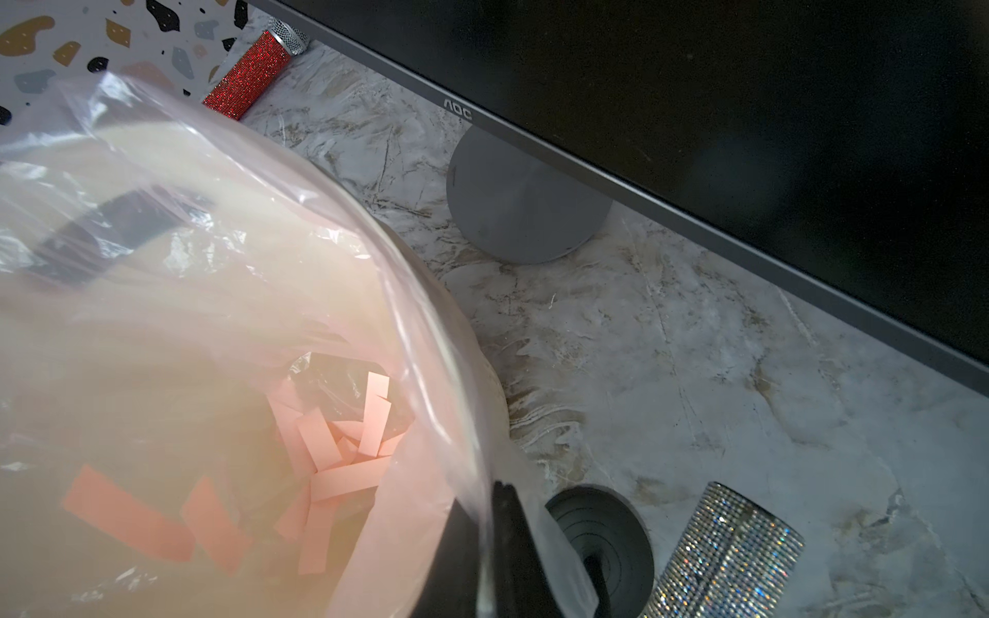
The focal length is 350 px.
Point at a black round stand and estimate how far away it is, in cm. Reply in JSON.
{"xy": [523, 211], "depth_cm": 40.0}
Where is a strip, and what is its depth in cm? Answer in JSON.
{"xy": [310, 423], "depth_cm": 30.1}
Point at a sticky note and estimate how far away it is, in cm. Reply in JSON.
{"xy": [94, 500], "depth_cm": 19.0}
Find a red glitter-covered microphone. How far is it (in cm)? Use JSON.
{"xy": [283, 41], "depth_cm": 48.6}
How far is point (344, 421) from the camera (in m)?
0.313
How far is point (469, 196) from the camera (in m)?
0.417
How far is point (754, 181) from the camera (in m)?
0.147
